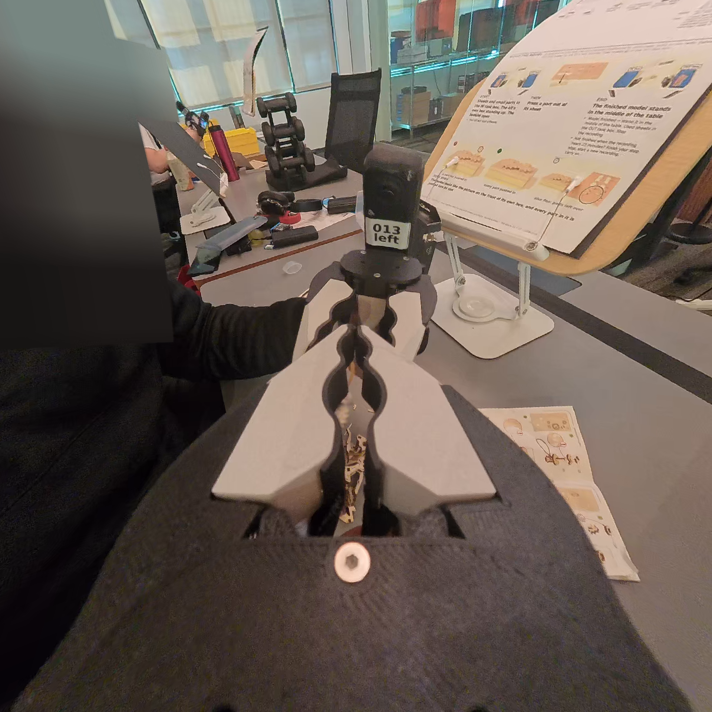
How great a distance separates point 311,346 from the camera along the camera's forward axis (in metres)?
0.191

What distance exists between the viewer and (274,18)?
148.26 inches

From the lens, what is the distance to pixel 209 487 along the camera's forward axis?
65 mm

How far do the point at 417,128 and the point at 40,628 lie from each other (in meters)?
5.884

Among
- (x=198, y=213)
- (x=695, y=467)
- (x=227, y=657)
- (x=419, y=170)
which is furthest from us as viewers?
(x=198, y=213)

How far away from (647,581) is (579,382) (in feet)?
0.770

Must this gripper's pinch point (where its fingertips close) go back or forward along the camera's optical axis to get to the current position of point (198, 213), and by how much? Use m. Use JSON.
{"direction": "forward", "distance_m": 0.950}

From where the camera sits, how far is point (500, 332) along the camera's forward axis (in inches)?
20.09

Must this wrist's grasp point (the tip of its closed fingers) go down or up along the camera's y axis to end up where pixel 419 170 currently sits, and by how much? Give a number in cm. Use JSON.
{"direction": "up", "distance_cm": 11.6}

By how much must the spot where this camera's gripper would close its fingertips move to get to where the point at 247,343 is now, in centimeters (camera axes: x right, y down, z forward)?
(-15.3, -0.2, 26.7)

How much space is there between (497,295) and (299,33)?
5.428 metres

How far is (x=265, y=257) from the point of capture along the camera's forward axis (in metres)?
0.827

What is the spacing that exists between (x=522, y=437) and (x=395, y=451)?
35.2 centimetres

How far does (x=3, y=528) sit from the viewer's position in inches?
8.06

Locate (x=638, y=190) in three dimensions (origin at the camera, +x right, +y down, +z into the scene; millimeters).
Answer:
(301, -177, 319)

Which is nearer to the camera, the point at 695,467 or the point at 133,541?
the point at 133,541

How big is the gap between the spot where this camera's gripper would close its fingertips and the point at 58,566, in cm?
29.9

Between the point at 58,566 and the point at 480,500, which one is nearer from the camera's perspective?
the point at 480,500

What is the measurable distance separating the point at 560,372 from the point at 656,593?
0.854ft

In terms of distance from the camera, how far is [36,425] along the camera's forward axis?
23.7 cm

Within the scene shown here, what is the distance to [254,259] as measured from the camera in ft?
2.702

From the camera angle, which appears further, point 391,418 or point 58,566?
point 58,566

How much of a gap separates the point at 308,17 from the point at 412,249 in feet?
18.021

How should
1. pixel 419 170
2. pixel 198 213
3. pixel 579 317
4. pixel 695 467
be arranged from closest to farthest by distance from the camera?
pixel 419 170 → pixel 695 467 → pixel 579 317 → pixel 198 213

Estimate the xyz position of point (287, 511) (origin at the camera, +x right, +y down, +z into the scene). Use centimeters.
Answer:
(-1.5, 3.4, 6.6)

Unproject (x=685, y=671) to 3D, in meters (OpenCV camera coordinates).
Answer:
(0.252, 0.241, 0.228)

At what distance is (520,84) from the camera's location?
16.84 inches
